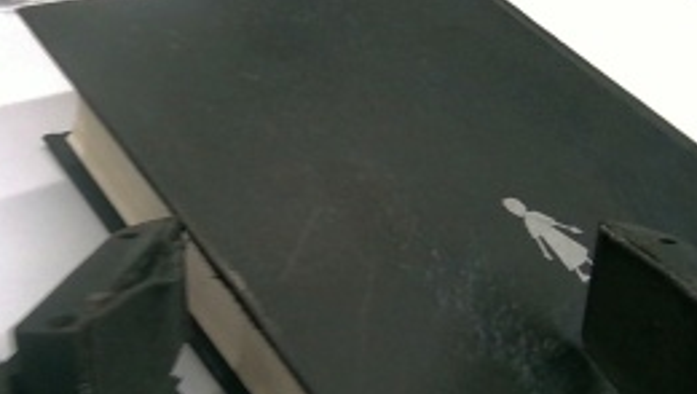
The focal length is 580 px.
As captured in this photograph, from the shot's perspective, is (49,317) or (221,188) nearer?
(49,317)

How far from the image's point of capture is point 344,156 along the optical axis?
12.0 centimetres

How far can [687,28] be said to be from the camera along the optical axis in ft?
1.12

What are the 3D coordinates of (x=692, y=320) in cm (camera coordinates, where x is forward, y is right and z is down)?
(6.9, 4.1, 1.5)

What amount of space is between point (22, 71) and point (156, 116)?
0.08 metres

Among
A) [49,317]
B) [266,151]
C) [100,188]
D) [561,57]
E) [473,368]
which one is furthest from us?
[561,57]

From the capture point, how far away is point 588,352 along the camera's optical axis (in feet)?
0.29

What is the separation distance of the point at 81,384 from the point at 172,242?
2.9 cm

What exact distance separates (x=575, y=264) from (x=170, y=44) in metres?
0.10

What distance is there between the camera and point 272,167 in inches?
4.38

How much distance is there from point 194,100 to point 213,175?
0.069 feet

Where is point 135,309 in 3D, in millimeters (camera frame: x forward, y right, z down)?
(72, -27, 14)

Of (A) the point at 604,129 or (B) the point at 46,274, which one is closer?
(B) the point at 46,274

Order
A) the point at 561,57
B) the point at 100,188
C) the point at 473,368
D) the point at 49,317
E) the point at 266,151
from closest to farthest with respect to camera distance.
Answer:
the point at 49,317 → the point at 473,368 → the point at 266,151 → the point at 100,188 → the point at 561,57

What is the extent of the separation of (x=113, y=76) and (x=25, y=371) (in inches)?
2.82

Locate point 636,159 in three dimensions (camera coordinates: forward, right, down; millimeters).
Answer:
(152, 74, -9)

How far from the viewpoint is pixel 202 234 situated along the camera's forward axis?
0.09m

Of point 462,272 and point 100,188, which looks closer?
point 462,272

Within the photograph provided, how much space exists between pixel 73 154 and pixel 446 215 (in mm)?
94

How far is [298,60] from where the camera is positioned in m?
0.14

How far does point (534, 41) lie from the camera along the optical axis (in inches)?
7.08

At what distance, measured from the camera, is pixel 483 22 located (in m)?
0.18

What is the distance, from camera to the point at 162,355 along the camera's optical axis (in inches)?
3.13
